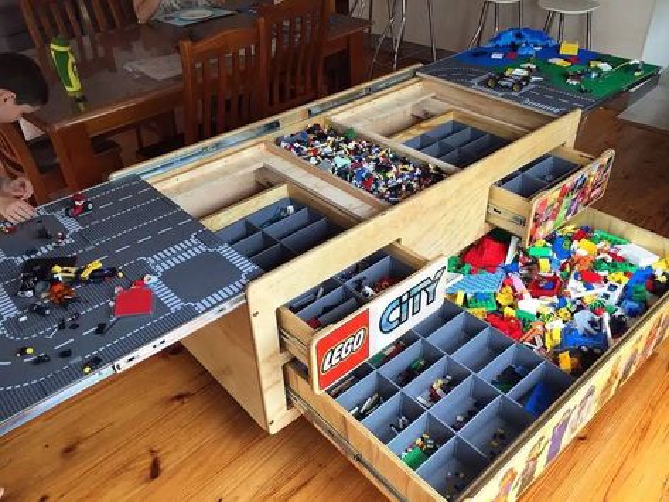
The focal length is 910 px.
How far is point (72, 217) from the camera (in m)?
3.016
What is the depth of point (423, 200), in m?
3.159
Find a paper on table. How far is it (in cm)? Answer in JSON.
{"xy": [157, 67], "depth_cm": 418.2}
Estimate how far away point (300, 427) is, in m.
3.402
